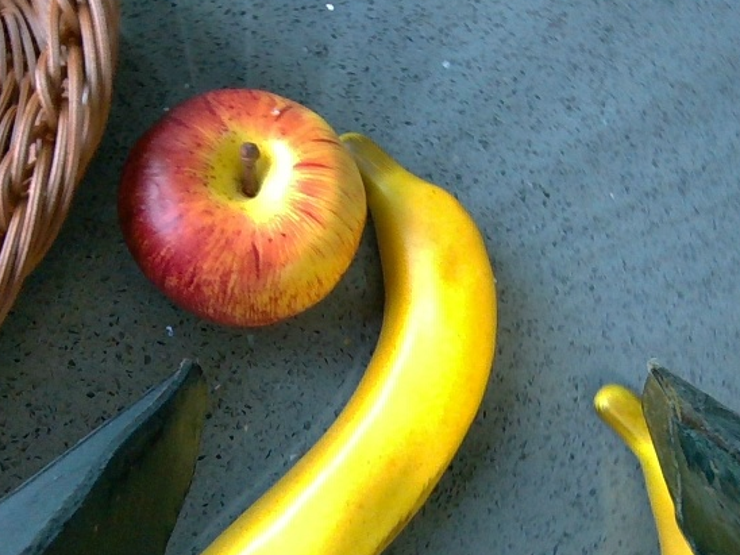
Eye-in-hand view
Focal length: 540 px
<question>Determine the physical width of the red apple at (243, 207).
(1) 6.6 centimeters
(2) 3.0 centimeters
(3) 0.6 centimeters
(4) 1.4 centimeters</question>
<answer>1</answer>
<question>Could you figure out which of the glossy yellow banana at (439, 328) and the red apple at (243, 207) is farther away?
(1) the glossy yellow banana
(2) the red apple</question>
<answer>1</answer>
